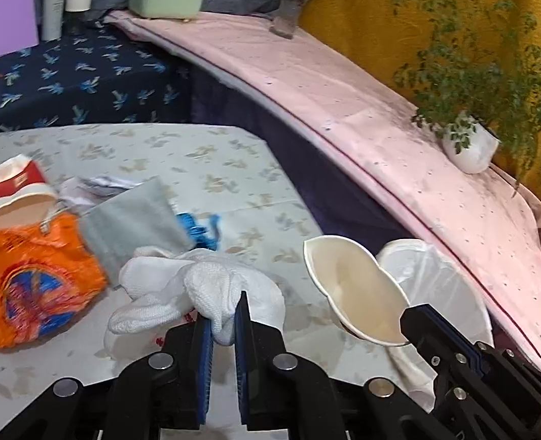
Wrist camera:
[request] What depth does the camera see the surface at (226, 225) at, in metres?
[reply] Approx. 0.342 metres
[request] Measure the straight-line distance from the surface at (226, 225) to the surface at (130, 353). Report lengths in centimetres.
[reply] Approx. 17.7 centimetres
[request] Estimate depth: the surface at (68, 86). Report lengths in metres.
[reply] Approx. 0.475 metres
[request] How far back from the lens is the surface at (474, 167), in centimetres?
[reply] Approx. 71.0 centimetres
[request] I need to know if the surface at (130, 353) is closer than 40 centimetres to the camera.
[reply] Yes
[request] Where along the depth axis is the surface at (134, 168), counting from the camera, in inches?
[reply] Approx. 13.6 inches
